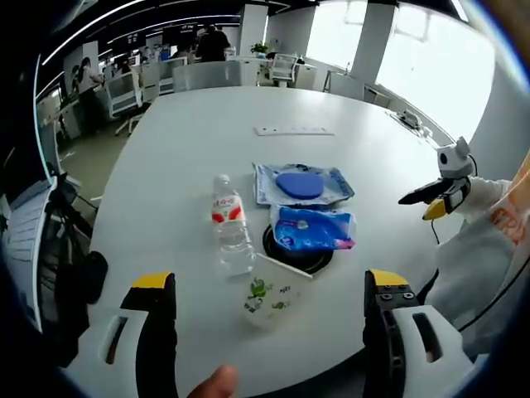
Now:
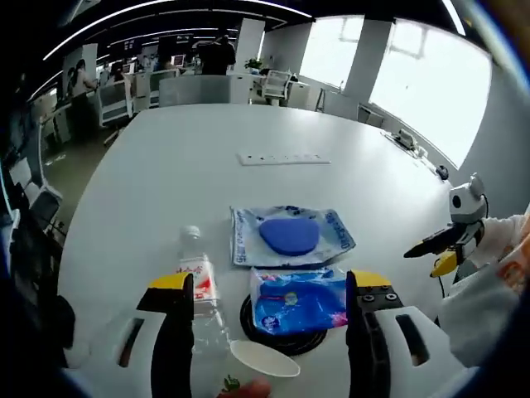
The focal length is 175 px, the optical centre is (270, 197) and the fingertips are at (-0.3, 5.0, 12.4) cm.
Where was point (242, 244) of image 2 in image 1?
[263, 190]
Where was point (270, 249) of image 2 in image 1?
[285, 193]
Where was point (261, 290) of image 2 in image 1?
[279, 214]
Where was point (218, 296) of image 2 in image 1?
[246, 220]
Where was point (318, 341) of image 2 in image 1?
[326, 261]
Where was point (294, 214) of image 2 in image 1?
[303, 170]
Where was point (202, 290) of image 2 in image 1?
[234, 213]
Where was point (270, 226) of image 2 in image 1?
[284, 178]
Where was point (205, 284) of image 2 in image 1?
[236, 211]
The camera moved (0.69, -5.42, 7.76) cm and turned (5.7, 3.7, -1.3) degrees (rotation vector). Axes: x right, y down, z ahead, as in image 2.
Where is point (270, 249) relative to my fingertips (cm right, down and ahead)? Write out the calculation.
In image 1: (285, 193)
Lens distortion: small
Without the rotation = (285, 193) rotated by (-5.7, -3.7, 1.3) degrees = (274, 211)
Parallax in y = 211 - 249 = -38 px
Pixels from centre = 211 - 197 = 14 px
Depth = (focal length × move down - pixels from centre × move ahead) / parallax = (175 × (-5.42) - 14 × 7.76) / (-38) = (-948.5 - 108.64) / (-38) = -1057.14 / (-38) = 27.8 cm
Right of the camera = (x - centre x) × depth / focal length = (270 - 270) × 27.8 / 175 = 0.0 cm
Down from the camera = (y - centre y) × depth / focal length = (249 - 197) × 27.8 / 175 = 8.3 cm
Offset = (right, down, depth) - fingertips = (0.0, 8.3, 27.8) - (-0.3, 5.0, 12.4) = (0.3, 3.3, 15.4) cm
Between the fingers? no
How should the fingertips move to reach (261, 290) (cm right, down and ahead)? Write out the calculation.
In image 1: (279, 214)
Lens distortion: too large to triangulate
Estimated depth ≈ 17.9 cm
Right of the camera ≈ -1.0 cm
Down from the camera ≈ 10.5 cm
Offset = (right, down, depth) - fingertips = (-1.0, 10.5, 17.9) - (-0.3, 5.0, 12.4) = (-0.7, 5.5, 5.5) cm
Between the fingers? no
